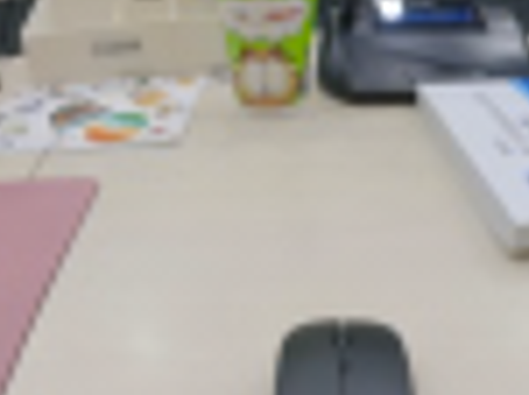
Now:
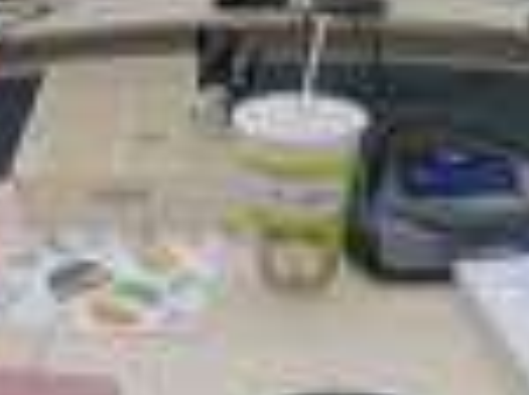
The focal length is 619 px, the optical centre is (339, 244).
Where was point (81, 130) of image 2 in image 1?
out of view
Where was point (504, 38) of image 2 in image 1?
out of view
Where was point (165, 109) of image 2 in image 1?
out of view
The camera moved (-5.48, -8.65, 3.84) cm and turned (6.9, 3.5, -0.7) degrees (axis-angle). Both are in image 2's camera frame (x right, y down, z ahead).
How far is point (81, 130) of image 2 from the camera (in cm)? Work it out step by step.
Same point in image 1: out of view, so can't triangulate
Depth ≈ 55.2 cm
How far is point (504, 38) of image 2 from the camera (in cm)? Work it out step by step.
Same point in image 1: out of view, so can't triangulate
Depth ≈ 154.6 cm
